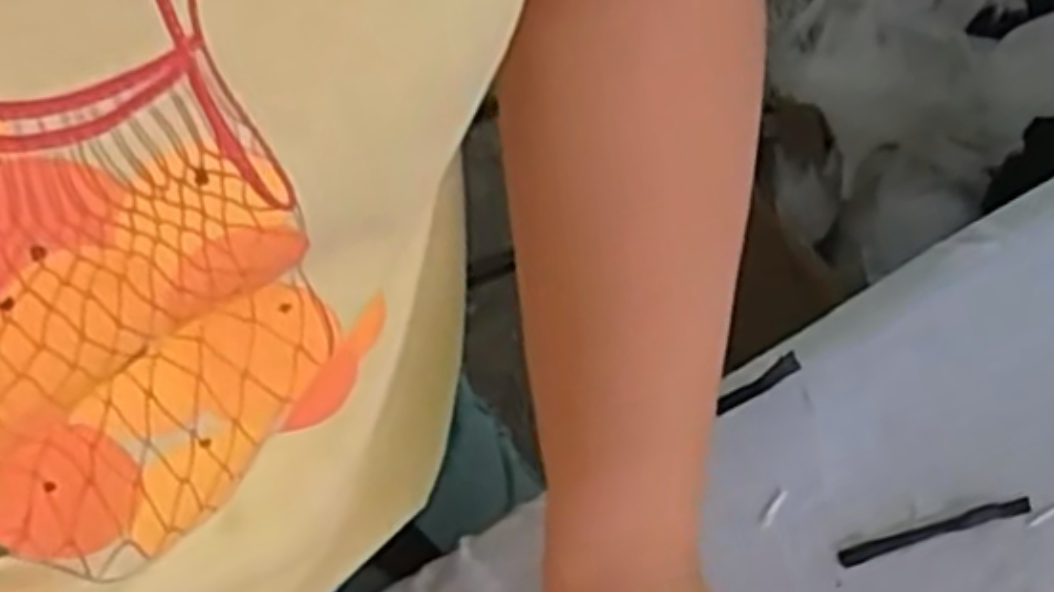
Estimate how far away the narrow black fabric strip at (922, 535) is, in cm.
42.4
